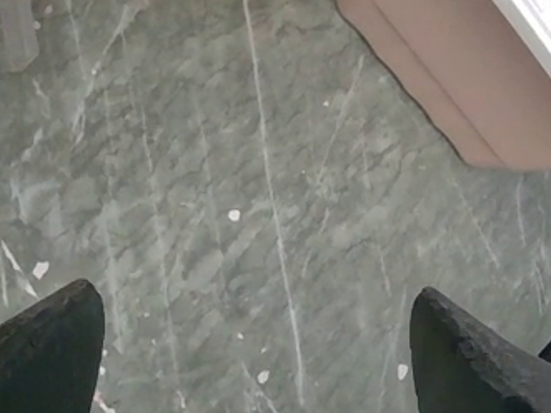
Tell me the distance between the point at column 461, row 54 and the point at column 200, row 392. (Unit: m)
0.239

camera to the point at column 460, row 59 distance pls
(Unit: m)
0.412

What's the spatial distance between the point at column 460, row 59 and the point at column 59, row 162? (Unit: m)
0.229

Is it the case that the point at column 488, row 2 is closer to the camera than the point at column 485, row 204?
yes

What distance separates the point at column 333, row 350 from the camera? (Unit: m)
0.444

Depth to the point at column 200, row 392, please. (Unit: m)
0.395

